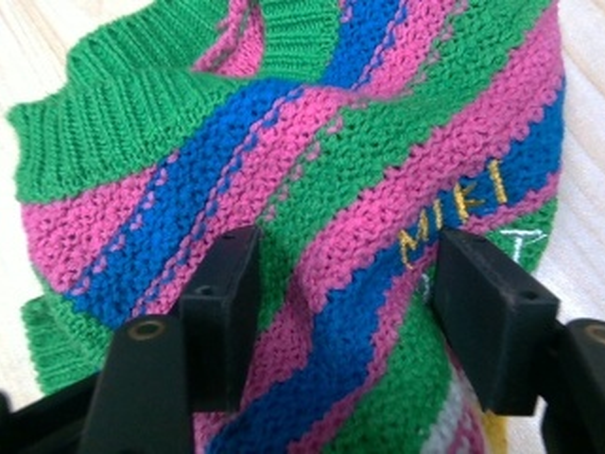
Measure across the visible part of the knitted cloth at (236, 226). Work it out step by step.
Actual span: about 11.6 cm
Edges: (25, 226), (549, 226)
Span in the image = 549 - 25 = 524 px
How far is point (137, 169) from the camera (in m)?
0.087
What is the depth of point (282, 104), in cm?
8.1
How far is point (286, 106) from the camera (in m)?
0.081
